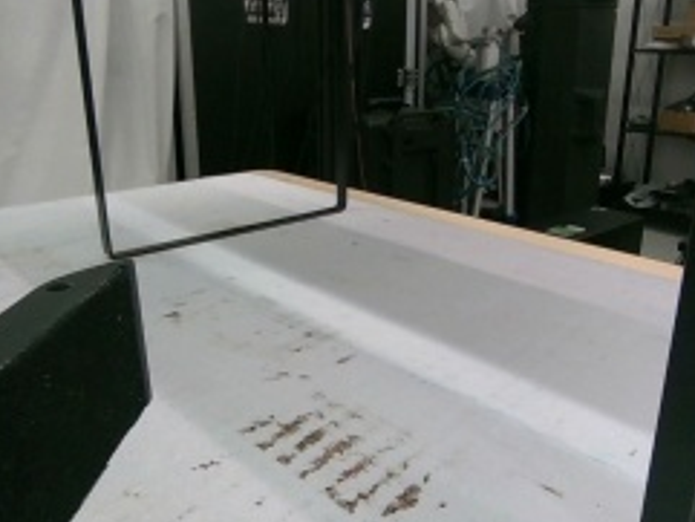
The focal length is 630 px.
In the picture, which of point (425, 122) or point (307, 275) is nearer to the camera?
point (307, 275)

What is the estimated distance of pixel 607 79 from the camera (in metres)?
2.423

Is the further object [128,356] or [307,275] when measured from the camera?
[307,275]

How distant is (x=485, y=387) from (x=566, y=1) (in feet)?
7.649

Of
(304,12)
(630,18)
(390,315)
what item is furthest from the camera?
(630,18)

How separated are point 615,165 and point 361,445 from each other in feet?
10.916

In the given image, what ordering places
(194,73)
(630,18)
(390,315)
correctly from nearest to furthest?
(390,315) → (194,73) → (630,18)

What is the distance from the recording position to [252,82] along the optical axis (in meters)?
2.129

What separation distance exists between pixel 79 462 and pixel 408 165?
208.8 cm

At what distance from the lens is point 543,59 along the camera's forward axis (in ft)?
7.646

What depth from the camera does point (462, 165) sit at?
2.382 m

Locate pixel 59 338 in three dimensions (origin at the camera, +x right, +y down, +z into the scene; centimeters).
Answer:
(-3.3, 0.9, 7.5)

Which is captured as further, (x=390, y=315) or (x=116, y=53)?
(x=116, y=53)

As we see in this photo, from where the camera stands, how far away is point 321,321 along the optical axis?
12.82 inches

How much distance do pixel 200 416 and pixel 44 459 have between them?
7.04 inches

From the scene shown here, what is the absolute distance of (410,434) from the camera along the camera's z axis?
0.231 m

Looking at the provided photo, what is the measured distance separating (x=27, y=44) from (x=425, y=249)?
166.1 centimetres

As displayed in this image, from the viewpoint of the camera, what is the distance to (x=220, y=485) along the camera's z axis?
0.207 metres

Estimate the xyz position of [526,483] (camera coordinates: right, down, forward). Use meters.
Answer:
(0.059, 0.072, 0.203)

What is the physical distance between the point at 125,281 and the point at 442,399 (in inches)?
7.21

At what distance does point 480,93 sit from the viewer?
2405mm

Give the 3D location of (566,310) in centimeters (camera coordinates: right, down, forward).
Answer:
(11.9, 2.7, 33.4)

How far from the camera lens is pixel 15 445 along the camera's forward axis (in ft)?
0.220
